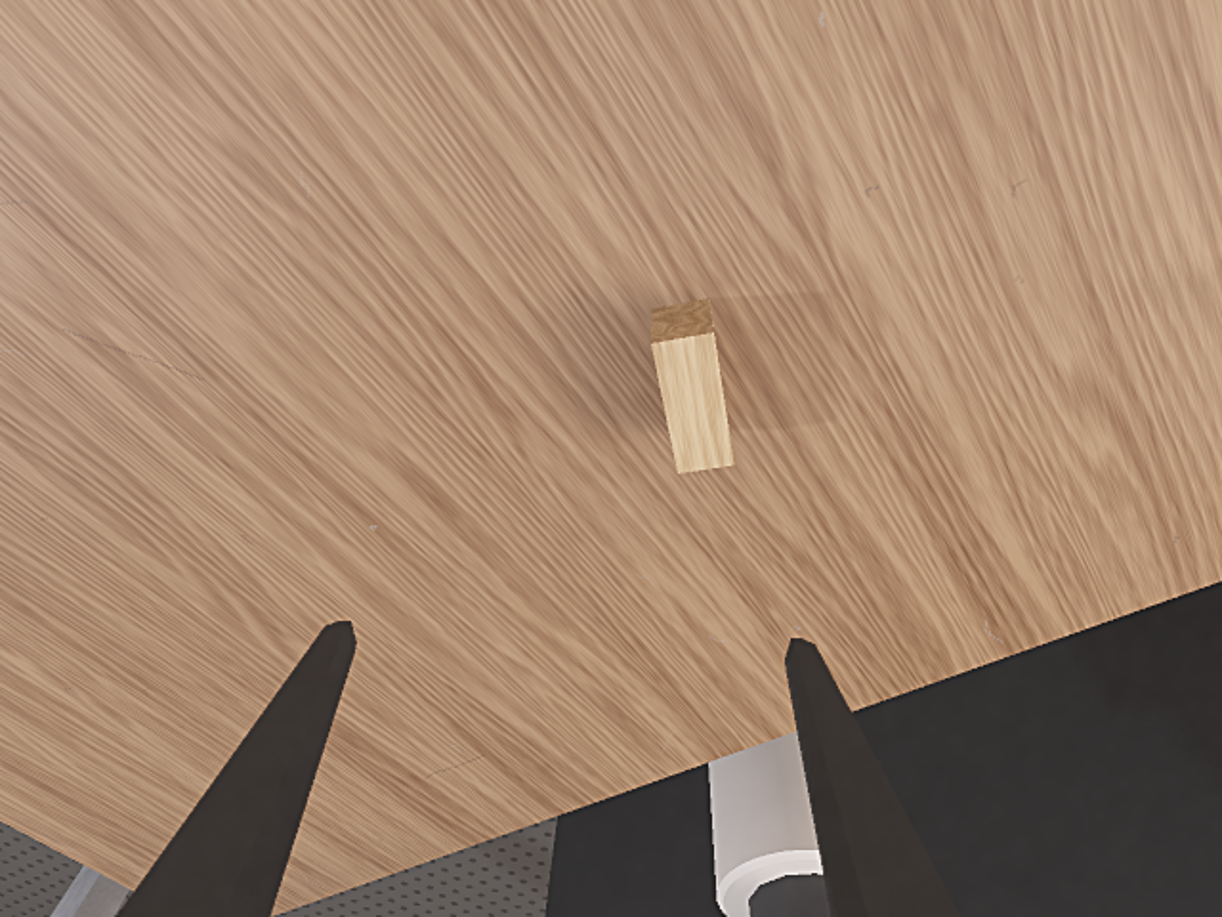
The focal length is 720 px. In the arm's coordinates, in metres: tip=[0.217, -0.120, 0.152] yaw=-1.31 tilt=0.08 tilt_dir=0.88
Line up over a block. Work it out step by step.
Block: at (692, 384)
Where the gripper would land: (613, 329)
Error right in the image ≈ 0.024 m
Error up in the image ≈ -0.004 m
Image right, in the arm's axes = (cos(yaw), sin(yaw)) = (cos(-1.31), sin(-1.31)) = (0.258, -0.966)
Image up, in the arm's axes = (-sin(yaw), cos(yaw)) = (0.966, 0.258)
Move = error right × image right + error up × image up = 0.024 × (0.258, -0.966) + (-0.004) × (0.966, 0.258) = (0.002, -0.024) m
New position = tip + move = (0.217, -0.120) + (0.002, -0.024) = (0.219, -0.144) m
Distance to move = √(0.002² + (-0.024)²) = 0.024 m
Already lined up (within 0.02 m)? 0.024 ≥ 0.02, so no
